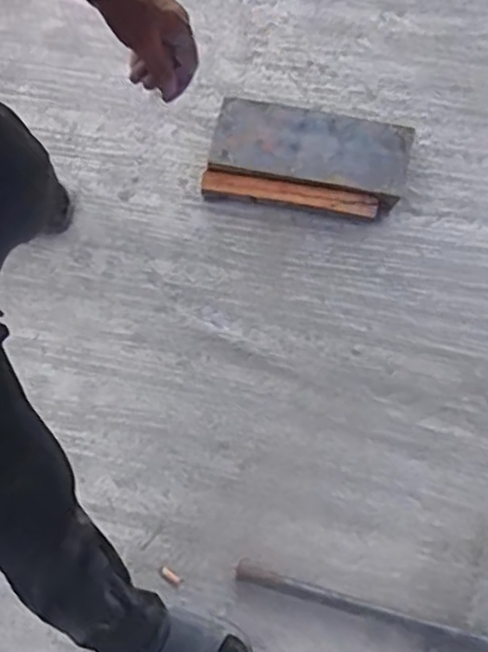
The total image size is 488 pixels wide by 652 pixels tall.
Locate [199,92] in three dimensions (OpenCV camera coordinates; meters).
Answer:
(-0.087, -0.451, 1.303)

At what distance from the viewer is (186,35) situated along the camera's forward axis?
571mm

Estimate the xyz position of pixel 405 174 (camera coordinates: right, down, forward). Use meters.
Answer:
(0.290, -0.273, 1.222)

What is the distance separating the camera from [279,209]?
3.991 feet

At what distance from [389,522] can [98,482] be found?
465mm

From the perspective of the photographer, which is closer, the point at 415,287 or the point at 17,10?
the point at 415,287

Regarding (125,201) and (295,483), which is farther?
(125,201)

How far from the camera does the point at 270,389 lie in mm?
1151

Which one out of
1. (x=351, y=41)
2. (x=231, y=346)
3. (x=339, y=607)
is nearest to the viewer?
(x=339, y=607)

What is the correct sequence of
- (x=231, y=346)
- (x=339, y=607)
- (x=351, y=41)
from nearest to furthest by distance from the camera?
1. (x=339, y=607)
2. (x=231, y=346)
3. (x=351, y=41)

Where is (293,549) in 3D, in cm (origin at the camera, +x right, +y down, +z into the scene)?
(7.6, 34.3, 105.8)

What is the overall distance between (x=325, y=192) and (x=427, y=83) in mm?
333

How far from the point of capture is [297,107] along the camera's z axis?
1.246 meters

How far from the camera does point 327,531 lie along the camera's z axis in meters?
1.069

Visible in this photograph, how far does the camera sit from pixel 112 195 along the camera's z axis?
124.6 centimetres

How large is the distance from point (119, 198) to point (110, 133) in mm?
138

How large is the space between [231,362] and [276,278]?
170 millimetres

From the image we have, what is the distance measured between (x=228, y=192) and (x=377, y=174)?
0.267 meters

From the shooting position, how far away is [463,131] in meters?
1.261

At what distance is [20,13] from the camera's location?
136.5 cm

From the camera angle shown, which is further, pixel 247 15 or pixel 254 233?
pixel 247 15

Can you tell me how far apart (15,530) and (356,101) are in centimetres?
98.5

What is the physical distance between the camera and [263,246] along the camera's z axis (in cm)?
121.1
